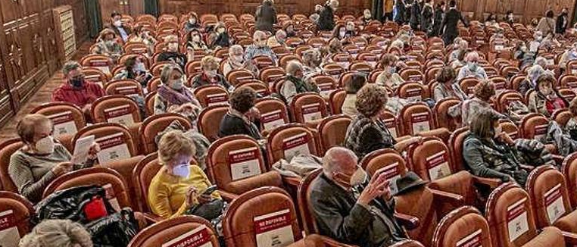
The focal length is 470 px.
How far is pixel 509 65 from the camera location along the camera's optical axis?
310 inches

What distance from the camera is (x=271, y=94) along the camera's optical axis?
5324 mm

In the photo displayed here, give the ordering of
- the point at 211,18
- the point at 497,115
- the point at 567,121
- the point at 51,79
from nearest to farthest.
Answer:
1. the point at 497,115
2. the point at 567,121
3. the point at 51,79
4. the point at 211,18

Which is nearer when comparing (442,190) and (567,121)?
(442,190)

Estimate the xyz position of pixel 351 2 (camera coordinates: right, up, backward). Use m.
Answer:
(2.01, 3.73, -14.80)

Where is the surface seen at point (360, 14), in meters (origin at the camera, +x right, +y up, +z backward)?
(2.31, 3.43, -15.05)

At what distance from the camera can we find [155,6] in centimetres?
1369

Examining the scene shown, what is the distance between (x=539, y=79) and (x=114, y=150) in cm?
451

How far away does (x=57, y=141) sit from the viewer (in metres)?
3.41

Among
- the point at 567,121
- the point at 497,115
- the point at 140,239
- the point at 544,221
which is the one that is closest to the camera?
the point at 140,239

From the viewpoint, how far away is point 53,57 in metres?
9.28

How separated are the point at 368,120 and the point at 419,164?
1.64 feet

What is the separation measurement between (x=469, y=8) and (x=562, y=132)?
12869 mm

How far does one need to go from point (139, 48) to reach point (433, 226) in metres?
6.12

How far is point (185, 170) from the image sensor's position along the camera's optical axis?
280 centimetres

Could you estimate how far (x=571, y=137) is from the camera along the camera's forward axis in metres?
4.03

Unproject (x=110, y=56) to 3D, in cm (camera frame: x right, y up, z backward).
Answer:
(-259, 98, -758)

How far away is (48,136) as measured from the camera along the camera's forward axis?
310cm

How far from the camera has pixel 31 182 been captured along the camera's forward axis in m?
3.01

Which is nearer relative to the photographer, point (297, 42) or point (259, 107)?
point (259, 107)

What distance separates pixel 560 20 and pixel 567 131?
1133cm

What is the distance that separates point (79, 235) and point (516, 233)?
213 cm
